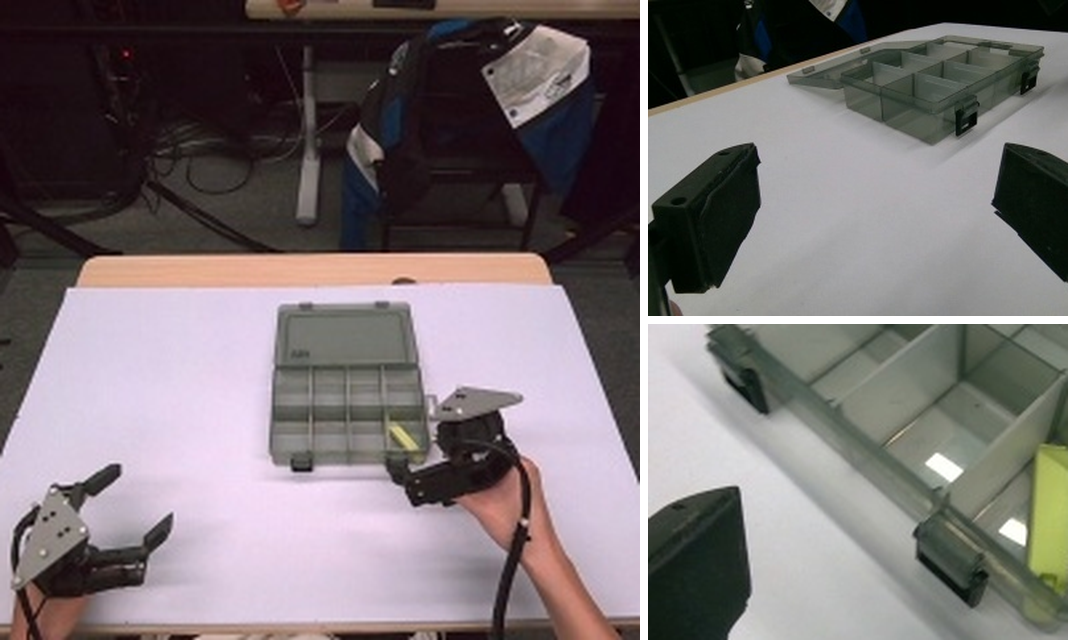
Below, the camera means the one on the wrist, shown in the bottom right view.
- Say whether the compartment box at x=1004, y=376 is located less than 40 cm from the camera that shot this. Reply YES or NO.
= YES
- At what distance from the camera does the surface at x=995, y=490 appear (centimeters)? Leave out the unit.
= 17.3
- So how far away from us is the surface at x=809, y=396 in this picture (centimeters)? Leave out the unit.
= 16.6
